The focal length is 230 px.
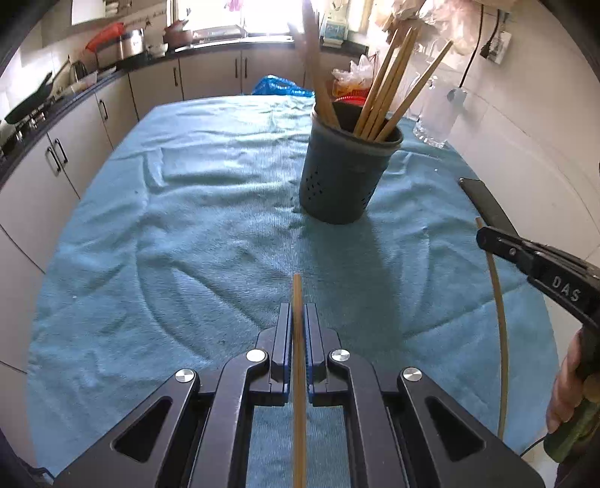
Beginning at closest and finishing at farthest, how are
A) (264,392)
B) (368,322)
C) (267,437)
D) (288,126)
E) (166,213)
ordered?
(264,392) < (267,437) < (368,322) < (166,213) < (288,126)

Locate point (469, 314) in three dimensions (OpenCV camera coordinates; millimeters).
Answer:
(180, 68, 187)

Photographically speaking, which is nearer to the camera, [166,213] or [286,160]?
[166,213]

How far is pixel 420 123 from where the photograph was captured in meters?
0.393

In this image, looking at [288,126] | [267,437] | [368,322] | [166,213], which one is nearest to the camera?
[267,437]

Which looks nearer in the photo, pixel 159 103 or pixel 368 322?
pixel 368 322

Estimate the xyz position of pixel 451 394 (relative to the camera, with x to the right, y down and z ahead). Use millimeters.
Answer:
(135, 126, 140)

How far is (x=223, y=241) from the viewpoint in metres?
0.205

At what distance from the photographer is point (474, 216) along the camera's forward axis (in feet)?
0.926

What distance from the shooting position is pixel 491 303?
19.6 cm

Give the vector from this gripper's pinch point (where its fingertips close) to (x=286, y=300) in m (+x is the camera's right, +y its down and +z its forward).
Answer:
(-0.009, 0.005, 0.049)

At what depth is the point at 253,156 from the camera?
285mm

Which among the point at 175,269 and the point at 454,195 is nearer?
the point at 175,269

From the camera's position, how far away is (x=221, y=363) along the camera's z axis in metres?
0.146

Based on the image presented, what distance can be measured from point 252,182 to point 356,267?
0.489 feet

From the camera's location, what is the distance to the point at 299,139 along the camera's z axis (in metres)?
0.323

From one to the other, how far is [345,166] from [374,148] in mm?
28

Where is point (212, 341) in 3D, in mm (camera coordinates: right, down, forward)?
(-64, 67, 154)

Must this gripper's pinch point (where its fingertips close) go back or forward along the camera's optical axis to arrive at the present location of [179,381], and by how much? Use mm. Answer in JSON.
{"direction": "back", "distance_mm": 76}

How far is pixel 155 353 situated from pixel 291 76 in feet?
4.678

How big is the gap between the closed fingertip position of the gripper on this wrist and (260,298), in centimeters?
5.7

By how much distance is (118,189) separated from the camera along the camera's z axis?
0.230 metres

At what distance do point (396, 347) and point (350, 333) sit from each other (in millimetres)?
42

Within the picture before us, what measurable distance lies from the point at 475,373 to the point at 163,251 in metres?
0.323

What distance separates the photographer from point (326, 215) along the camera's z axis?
0.736ft

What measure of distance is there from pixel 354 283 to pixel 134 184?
291mm

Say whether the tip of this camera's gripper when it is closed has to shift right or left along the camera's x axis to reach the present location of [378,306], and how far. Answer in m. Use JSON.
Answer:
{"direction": "right", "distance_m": 0.069}
